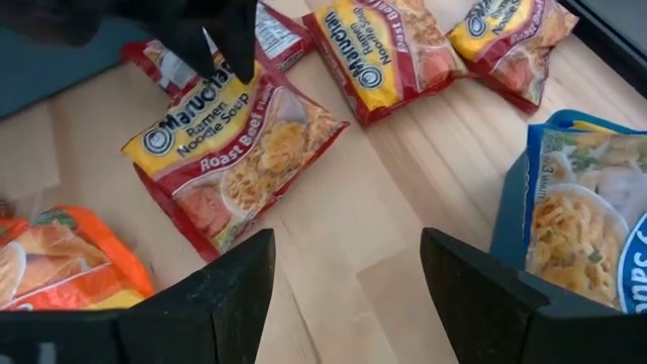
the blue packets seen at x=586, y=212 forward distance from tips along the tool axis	1.9 inches
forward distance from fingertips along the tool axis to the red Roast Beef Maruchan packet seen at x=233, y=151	5.3 inches
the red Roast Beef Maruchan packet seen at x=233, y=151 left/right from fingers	left by 2.9 inches
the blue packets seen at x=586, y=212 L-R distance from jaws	right by 4.7 inches
